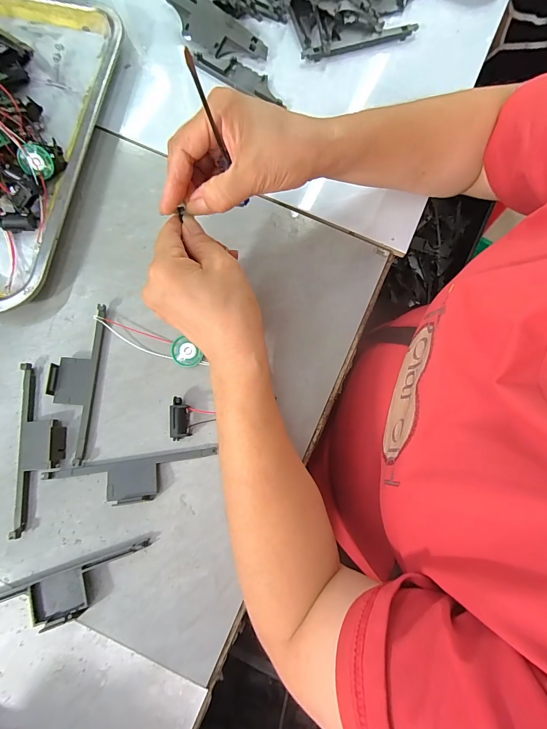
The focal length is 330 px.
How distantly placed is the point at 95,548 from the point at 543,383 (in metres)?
0.331

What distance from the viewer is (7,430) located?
0.287m

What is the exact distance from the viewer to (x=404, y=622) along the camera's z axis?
159mm

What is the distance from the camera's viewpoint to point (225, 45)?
36.5 cm

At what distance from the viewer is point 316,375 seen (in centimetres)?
30.4

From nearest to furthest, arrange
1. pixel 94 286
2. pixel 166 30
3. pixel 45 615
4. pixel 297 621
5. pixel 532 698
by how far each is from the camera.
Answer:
pixel 532 698
pixel 297 621
pixel 45 615
pixel 94 286
pixel 166 30

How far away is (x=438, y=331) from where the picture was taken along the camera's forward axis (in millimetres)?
227

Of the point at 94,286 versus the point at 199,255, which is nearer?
the point at 199,255

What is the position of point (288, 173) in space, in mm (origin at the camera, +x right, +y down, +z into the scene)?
(10, -133, 231)

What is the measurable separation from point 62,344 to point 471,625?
34.6 centimetres

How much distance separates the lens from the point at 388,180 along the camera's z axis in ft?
0.968

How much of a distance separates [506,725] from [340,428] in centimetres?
23.5

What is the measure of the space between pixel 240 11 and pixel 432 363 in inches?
17.62

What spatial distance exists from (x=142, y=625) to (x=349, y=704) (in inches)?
6.90

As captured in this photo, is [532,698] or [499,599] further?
[499,599]

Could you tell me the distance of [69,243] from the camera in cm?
32.2

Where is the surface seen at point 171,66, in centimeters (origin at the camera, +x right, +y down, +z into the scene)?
(-11.2, -32.9, 36.7)

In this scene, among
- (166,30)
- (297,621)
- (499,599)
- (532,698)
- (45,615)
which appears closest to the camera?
(532,698)

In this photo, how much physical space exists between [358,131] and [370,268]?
0.119m

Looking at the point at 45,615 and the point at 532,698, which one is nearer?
the point at 532,698

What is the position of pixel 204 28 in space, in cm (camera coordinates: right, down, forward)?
(-7.5, -36.6, 36.3)

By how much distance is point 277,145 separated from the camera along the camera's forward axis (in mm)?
222

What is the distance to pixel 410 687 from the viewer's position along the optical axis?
5.44 inches
